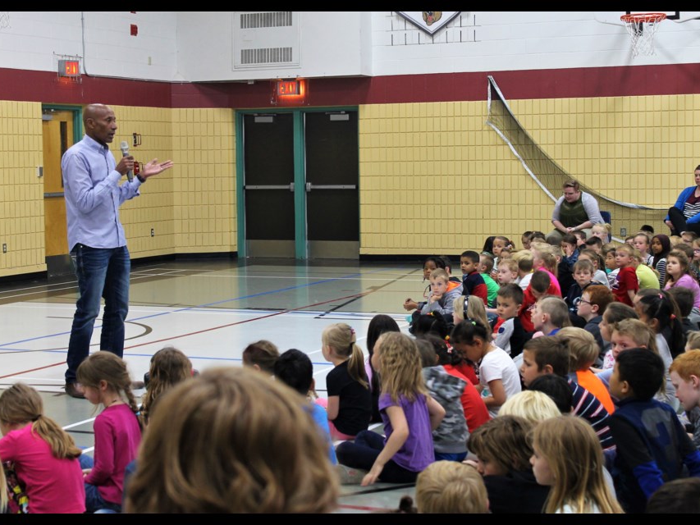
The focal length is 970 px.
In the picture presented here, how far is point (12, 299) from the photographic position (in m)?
11.1

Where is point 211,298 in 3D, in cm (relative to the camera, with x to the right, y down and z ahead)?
(-158, 41, 1106)

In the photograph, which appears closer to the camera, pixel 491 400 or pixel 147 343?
pixel 491 400

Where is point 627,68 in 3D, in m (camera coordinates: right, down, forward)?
(3.75, -2.63, 13.16)

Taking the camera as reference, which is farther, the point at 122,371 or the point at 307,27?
the point at 307,27

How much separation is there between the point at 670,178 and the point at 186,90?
735 cm

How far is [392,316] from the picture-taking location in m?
9.59

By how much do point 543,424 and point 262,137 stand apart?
1297 centimetres

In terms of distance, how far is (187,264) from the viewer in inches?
587

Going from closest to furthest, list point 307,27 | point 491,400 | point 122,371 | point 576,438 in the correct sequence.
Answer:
1. point 576,438
2. point 122,371
3. point 491,400
4. point 307,27

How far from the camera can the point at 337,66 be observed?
14210 millimetres

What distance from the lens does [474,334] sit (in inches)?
188

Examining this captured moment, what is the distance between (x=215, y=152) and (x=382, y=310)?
6.37 meters

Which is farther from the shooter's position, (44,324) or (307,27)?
(307,27)

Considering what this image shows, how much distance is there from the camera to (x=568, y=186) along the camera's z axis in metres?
11.2

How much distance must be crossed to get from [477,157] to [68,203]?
8639 millimetres

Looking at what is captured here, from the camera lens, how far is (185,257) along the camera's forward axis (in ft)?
51.0

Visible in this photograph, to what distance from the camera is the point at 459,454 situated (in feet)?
14.5

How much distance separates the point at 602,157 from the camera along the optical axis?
13.4m

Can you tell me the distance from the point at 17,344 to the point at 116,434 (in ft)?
15.8

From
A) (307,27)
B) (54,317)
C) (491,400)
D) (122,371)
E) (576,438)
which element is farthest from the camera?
(307,27)

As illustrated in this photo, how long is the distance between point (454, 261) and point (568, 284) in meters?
6.03

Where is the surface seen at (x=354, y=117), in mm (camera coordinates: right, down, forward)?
(76, -2235, 14985)
